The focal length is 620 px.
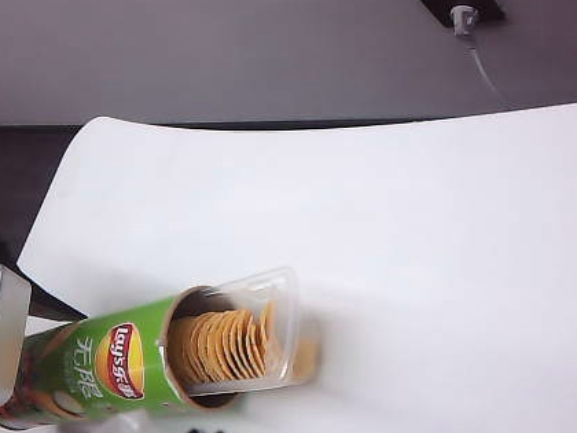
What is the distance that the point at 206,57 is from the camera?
1218mm

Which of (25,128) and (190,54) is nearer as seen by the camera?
(190,54)

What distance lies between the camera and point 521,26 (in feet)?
2.680

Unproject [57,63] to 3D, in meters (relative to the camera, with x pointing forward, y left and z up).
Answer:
(1.558, 0.588, 0.387)

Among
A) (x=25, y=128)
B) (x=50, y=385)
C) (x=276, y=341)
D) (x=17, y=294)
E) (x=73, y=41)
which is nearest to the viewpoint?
(x=276, y=341)

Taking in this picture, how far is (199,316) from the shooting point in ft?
1.066

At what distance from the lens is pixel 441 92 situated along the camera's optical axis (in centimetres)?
104.7

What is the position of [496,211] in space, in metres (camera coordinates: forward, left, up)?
(0.317, -0.104, 0.003)

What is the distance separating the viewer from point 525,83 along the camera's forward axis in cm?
93.7

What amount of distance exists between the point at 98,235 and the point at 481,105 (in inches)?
28.24

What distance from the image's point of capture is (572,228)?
11.42 inches

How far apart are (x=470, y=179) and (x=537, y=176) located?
35mm

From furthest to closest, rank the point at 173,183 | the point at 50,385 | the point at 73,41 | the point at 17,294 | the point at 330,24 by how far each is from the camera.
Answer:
the point at 73,41, the point at 330,24, the point at 173,183, the point at 50,385, the point at 17,294

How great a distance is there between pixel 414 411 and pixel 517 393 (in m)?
0.050

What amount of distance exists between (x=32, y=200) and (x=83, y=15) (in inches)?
43.83

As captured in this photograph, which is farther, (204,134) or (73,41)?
(73,41)

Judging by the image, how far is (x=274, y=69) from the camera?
1.174 meters

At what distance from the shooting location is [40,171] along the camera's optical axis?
2209 millimetres

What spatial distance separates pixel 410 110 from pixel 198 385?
0.911 m

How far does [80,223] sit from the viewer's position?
58.9 cm

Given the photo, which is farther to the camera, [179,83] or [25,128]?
[25,128]

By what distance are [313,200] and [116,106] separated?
145.5 centimetres

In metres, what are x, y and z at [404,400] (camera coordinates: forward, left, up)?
(0.310, -0.056, -0.089)
